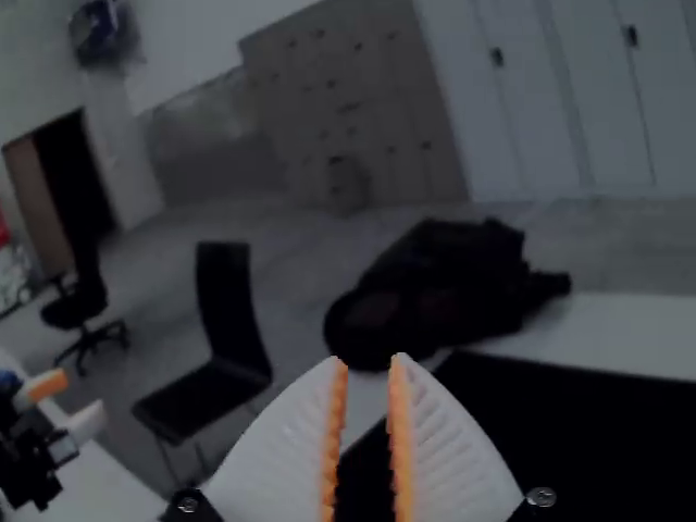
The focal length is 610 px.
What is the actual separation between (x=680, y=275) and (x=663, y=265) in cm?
14.5

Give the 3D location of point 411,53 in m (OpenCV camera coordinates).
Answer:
(0.389, -1.525, 3.948)

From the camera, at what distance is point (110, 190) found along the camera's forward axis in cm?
627.3

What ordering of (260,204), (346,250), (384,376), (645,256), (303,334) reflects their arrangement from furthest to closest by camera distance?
1. (260,204)
2. (346,250)
3. (303,334)
4. (645,256)
5. (384,376)

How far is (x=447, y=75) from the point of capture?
387.8cm

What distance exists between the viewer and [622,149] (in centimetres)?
325.6

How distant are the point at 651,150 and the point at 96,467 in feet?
10.734

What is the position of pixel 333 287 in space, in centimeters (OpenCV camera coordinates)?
(-14.2, 9.7, 381.8)

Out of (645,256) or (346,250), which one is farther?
(346,250)

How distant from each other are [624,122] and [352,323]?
2.788 m

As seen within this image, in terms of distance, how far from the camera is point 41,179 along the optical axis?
5.395 m

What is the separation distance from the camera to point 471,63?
3.695 meters

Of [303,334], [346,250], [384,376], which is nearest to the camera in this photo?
[384,376]

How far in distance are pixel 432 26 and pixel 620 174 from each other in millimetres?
1585

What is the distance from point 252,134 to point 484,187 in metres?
2.358

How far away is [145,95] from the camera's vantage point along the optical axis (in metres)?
6.239

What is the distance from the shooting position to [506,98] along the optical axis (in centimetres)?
365.6

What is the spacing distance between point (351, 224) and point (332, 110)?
0.943 m

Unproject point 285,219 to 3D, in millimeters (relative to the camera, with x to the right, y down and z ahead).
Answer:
(-656, -495, 5593)

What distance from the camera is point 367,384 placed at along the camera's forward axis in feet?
3.710

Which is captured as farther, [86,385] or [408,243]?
[86,385]

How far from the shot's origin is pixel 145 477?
2.384 m

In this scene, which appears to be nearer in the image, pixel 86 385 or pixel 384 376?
pixel 384 376
